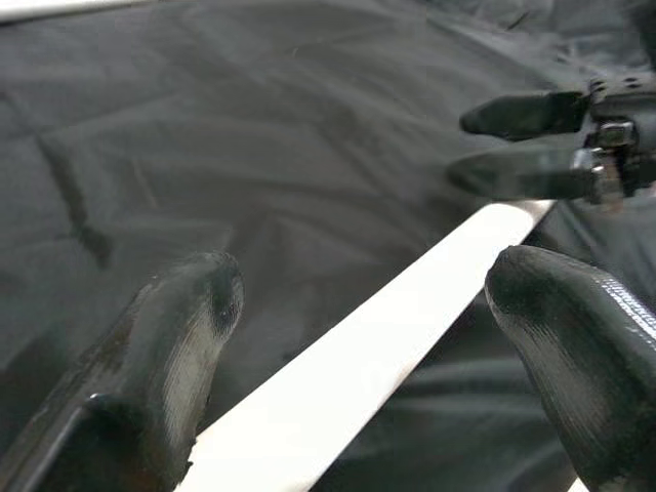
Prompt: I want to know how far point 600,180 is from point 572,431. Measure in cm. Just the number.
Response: 18.6

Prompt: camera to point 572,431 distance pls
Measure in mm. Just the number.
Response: 72

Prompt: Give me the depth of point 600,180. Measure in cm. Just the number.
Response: 21.6

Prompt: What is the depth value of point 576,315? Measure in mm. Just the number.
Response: 70

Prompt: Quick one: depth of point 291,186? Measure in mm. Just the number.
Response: 267

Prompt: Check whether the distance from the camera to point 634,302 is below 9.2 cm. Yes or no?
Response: Yes

